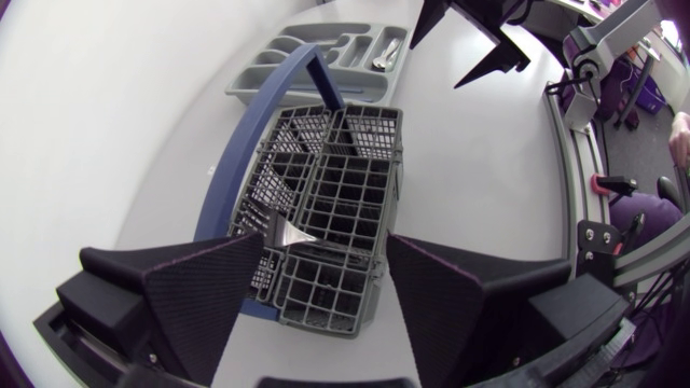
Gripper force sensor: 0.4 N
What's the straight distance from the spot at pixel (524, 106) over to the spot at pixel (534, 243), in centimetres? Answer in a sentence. The segment joining the spot at pixel (524, 106) and the spot at pixel (534, 243) has a length of 25.1 centimetres.
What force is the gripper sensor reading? 0.4 N
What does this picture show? A robot gripper's view of a fork at a grey cutlery basket with a blue handle, with a grey cutlery tray behind it.
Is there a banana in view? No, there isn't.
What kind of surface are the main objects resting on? A plain white tabletop
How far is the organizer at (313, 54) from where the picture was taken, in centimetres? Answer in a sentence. The z-distance from the camera to the organizer at (313, 54) is 18.8 centimetres.
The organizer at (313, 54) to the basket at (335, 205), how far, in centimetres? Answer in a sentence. Going straight from the organizer at (313, 54) to the basket at (335, 205) covers 13.0 centimetres.
